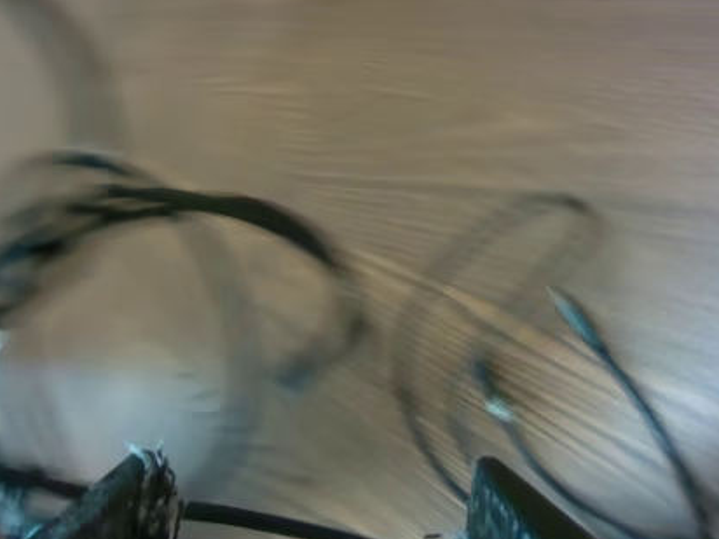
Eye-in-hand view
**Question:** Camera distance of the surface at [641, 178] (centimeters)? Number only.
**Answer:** 32.0

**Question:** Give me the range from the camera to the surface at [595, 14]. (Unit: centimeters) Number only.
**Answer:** 36.0

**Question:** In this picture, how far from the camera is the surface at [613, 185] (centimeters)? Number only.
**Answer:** 32.8

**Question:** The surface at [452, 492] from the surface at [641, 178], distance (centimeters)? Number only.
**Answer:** 21.0

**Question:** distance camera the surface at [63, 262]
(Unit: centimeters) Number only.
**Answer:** 75.8

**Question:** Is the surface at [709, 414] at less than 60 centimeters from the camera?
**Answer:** yep

